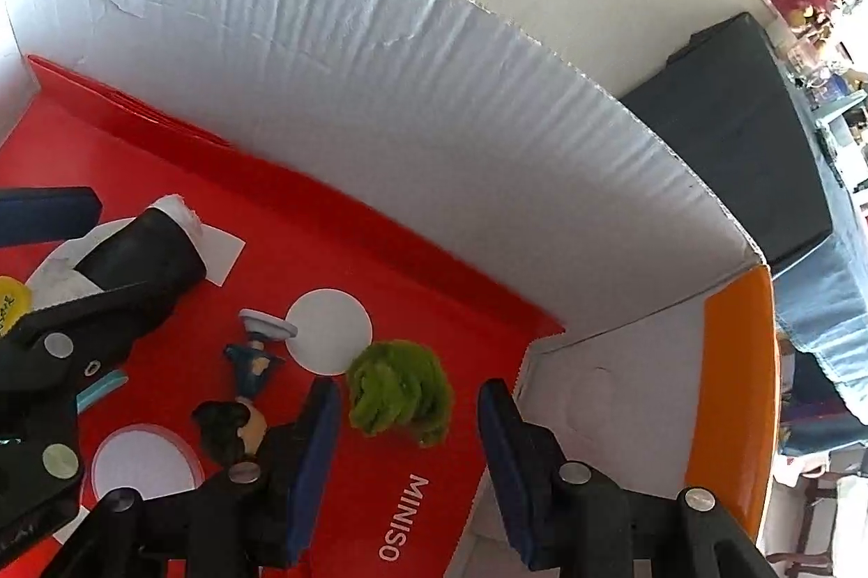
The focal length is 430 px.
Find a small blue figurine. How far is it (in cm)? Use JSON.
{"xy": [254, 356], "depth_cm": 12.5}
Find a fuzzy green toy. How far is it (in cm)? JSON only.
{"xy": [401, 391], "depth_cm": 13.0}
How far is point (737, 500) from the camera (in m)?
0.06
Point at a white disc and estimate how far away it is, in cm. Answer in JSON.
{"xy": [330, 332], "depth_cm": 15.2}
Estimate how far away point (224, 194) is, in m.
0.15
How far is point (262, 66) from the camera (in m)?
0.10
